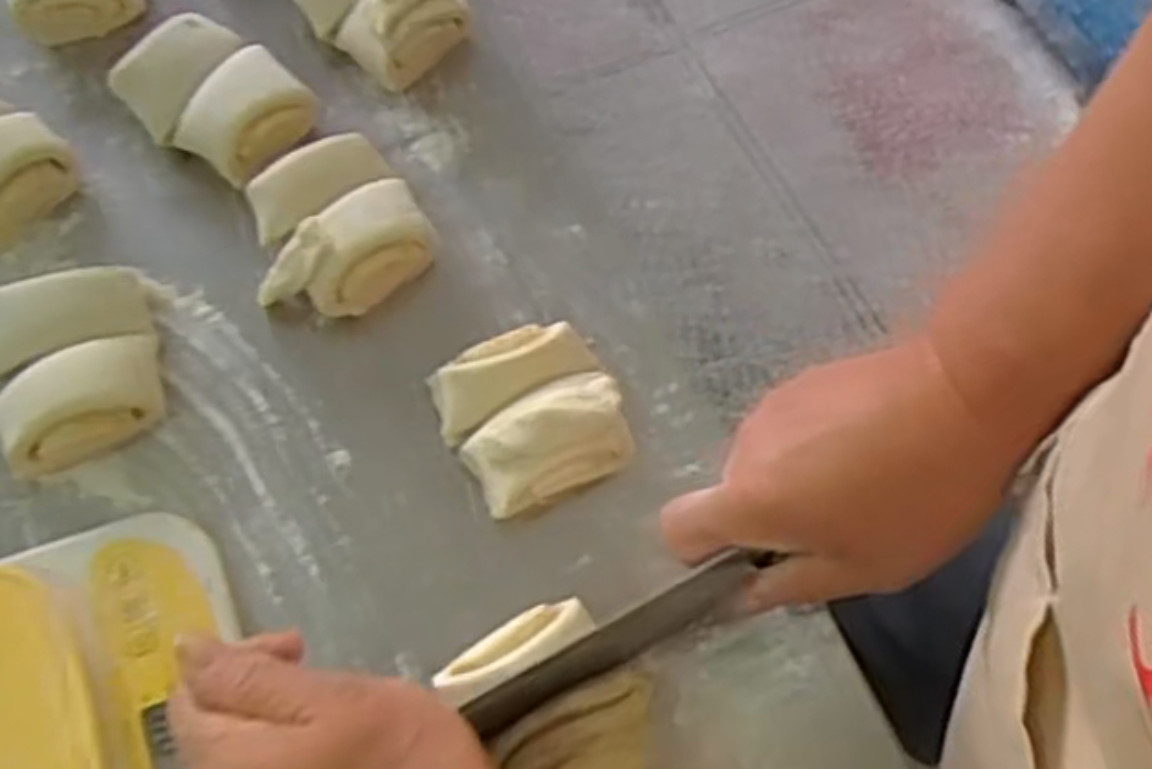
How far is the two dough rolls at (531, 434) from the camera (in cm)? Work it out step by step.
Edge pixels: (453, 451), (612, 375)
True span ≈ 7.4 cm
Span in the image = √((612 − 453)² + (451 − 375)²) = 176 px
Focal length ≈ 1230 px
Depth = focal length × true span ÷ span in the image = 1230 × 7.4 ÷ 176 = 51.7 cm
